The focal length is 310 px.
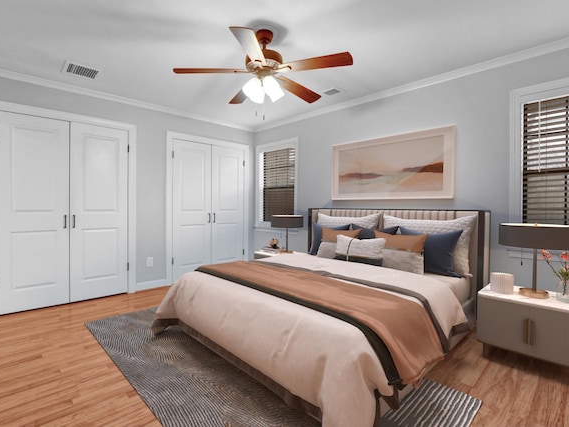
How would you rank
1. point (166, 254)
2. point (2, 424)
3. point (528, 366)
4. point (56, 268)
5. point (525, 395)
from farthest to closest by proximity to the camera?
1. point (166, 254)
2. point (56, 268)
3. point (528, 366)
4. point (525, 395)
5. point (2, 424)

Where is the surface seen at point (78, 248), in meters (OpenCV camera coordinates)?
(-2.51, 0.43, 3.65)

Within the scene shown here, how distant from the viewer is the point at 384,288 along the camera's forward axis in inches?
84.8

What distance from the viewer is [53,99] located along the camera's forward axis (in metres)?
3.45

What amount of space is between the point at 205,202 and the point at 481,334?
3.86 meters

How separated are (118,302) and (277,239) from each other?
2.43 metres

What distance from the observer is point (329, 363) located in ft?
4.77

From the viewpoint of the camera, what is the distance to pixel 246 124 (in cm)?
525

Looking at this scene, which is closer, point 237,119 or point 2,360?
point 2,360

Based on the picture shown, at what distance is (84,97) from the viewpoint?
12.0 ft

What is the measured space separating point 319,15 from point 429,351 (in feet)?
7.83

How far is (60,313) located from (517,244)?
439 centimetres

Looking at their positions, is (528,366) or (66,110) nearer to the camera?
(528,366)

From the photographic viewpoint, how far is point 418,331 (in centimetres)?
179

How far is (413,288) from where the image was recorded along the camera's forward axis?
2.17m

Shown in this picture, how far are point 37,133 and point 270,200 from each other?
3.28 m

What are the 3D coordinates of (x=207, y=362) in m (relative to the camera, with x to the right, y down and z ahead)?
(-0.59, 1.13, 2.31)

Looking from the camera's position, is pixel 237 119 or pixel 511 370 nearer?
pixel 511 370

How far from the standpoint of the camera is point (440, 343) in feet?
6.34

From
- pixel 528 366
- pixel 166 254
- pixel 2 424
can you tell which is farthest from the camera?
pixel 166 254

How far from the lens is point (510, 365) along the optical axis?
2.36 meters

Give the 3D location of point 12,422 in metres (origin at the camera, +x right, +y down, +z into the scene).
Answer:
(-1.48, 1.14, 1.62)

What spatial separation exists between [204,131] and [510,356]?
454 centimetres
